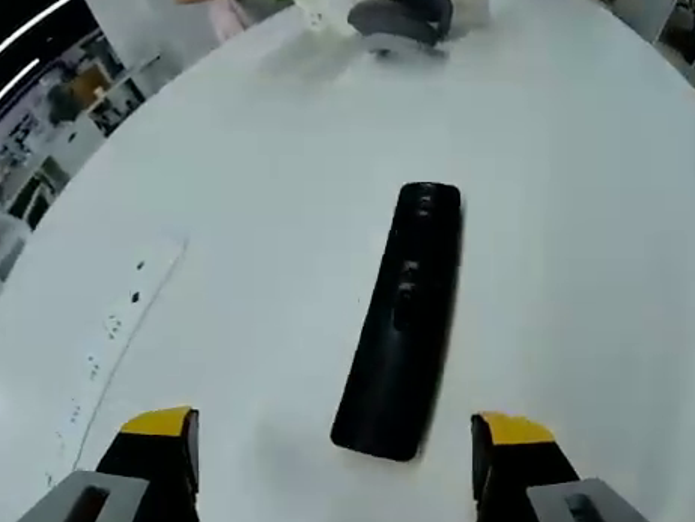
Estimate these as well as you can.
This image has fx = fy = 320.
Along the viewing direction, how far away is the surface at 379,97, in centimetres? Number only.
28.6
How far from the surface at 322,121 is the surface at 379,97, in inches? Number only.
2.5
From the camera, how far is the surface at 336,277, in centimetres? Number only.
18.2
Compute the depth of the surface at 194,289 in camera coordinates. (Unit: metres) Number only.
0.206
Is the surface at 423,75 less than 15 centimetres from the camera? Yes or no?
no
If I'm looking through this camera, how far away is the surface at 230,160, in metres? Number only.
0.290
